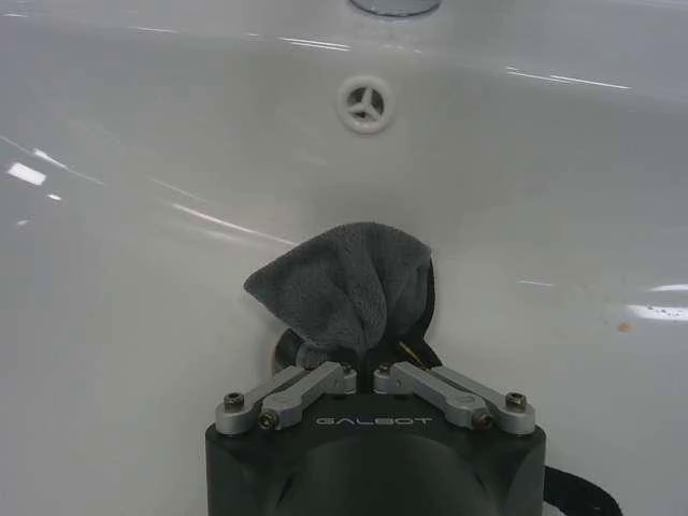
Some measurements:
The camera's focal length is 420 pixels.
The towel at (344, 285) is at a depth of 18.3 centimeters.
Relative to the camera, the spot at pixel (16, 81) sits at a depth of 21.2 centimeters.
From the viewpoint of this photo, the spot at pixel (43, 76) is 21.1 centimeters away.
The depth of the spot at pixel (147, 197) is 23.6 centimeters.
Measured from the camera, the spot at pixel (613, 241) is 19.6 centimeters away.
